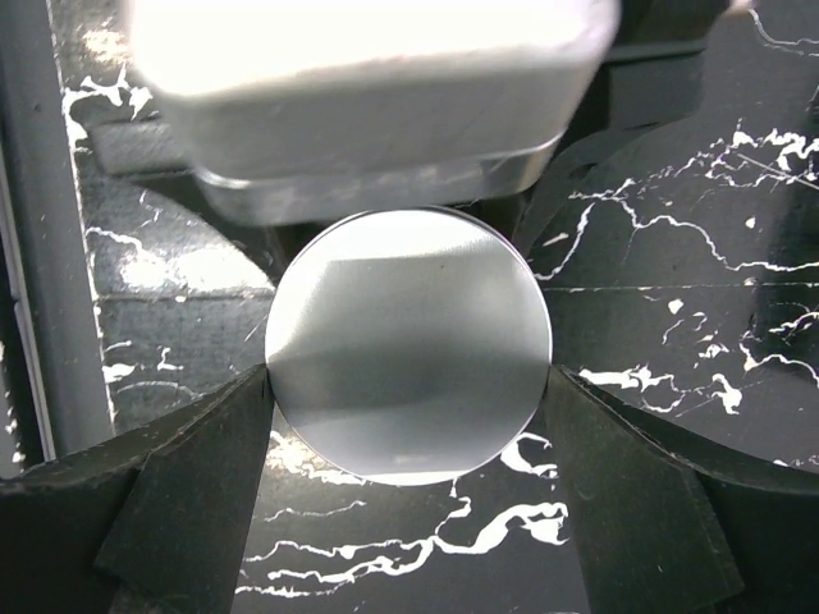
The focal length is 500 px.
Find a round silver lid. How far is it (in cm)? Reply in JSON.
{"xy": [407, 346], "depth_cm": 14.3}
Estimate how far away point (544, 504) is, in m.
0.244
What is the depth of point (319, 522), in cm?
23.9
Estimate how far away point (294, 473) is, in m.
0.233
